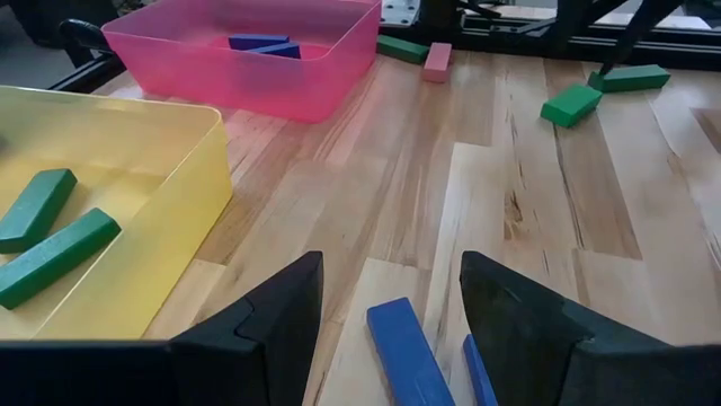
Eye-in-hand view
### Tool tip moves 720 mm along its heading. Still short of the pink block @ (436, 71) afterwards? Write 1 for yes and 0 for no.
0

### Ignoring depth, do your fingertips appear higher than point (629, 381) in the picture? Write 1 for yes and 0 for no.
1.

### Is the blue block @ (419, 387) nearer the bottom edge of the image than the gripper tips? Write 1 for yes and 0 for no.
1.

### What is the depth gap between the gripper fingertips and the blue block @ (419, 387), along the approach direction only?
Counting only the direction the gripper points, the blue block @ (419, 387) is ahead of the jaw tips by 36 mm.

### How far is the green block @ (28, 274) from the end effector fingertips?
Measured from the fingertips, the green block @ (28, 274) is 243 mm away.

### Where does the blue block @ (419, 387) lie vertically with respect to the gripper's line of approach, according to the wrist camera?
The up/down move of the end effector in its own frame that lines it up with the blue block @ (419, 387) is 84 mm down.

